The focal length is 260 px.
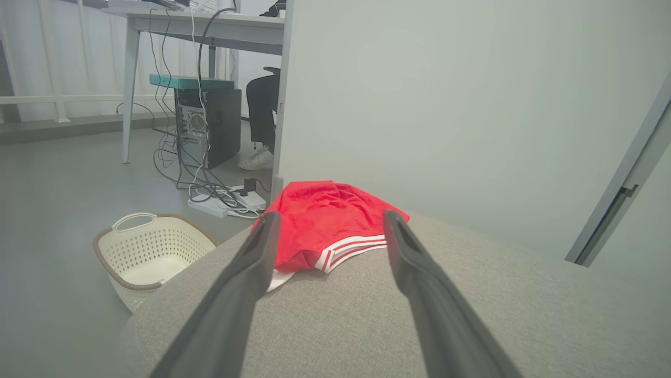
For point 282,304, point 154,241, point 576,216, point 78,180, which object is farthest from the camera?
point 78,180

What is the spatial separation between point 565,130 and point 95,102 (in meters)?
2.610

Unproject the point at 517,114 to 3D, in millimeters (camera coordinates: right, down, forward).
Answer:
(471, -226, 656)

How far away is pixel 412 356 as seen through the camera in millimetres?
246

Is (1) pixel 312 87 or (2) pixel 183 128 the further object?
(2) pixel 183 128

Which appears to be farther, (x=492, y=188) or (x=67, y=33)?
(x=67, y=33)

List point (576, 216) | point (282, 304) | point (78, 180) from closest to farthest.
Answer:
1. point (282, 304)
2. point (576, 216)
3. point (78, 180)

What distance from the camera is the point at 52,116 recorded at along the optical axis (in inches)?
60.23

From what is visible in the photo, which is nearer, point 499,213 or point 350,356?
point 350,356

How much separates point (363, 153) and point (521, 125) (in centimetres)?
43.9

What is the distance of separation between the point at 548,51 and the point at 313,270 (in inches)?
29.31

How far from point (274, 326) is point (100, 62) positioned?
2.400m

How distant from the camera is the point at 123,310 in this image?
65.6cm

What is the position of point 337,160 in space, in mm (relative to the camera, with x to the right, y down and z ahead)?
(4, -142, 889)

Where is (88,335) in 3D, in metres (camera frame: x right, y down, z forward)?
(-0.586, 0.317, 0.578)

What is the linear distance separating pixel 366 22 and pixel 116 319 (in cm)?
103.2

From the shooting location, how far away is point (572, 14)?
550 millimetres

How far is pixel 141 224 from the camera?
76.5cm

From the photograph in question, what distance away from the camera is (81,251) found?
0.819 metres

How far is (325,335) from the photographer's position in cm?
25.6

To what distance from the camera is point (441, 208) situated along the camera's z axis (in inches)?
31.90

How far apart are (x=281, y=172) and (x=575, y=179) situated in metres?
0.903

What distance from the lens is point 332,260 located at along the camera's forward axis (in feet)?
1.101
